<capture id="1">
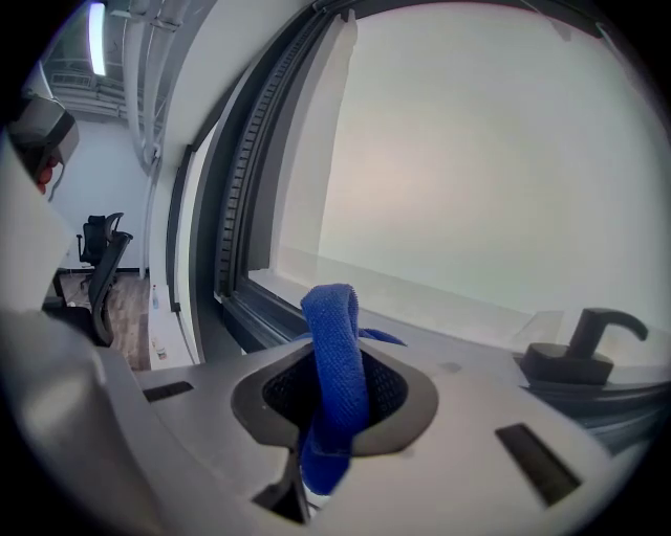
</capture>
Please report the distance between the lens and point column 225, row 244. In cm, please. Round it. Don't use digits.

Nineteen centimetres

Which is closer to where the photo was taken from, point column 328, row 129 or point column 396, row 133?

Point column 396, row 133

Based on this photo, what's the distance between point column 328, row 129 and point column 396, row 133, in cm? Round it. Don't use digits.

Eleven centimetres

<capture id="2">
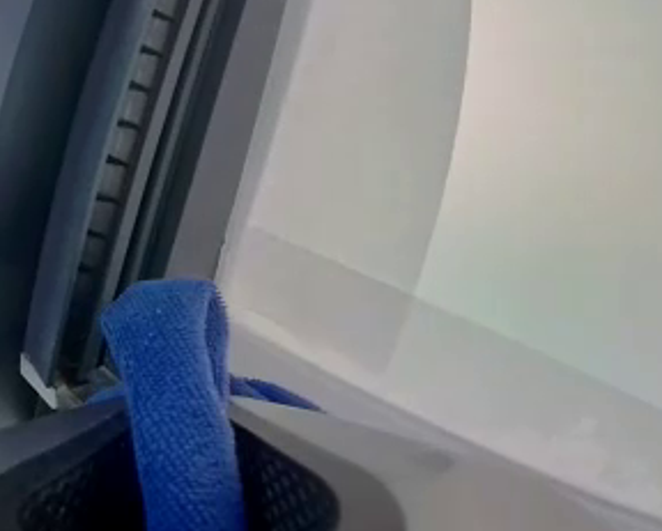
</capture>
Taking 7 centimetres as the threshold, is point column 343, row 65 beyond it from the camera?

Yes

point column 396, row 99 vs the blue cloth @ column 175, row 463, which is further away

Point column 396, row 99

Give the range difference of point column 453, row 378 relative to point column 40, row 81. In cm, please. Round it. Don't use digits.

Seven centimetres

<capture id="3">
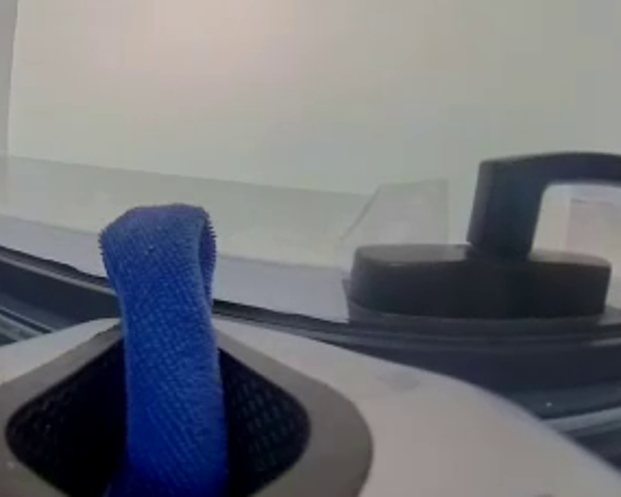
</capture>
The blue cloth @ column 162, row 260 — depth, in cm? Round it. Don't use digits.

Eight centimetres

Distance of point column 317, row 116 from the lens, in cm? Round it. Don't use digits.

Sixteen centimetres

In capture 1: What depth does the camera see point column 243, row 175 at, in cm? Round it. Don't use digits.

Nineteen centimetres

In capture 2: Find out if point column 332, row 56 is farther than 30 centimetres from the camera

No

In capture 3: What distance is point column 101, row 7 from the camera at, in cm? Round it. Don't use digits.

Fourteen centimetres

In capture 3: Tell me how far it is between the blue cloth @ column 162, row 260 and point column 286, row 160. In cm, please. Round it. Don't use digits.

Ten centimetres

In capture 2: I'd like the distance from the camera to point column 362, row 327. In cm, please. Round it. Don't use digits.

Sixteen centimetres

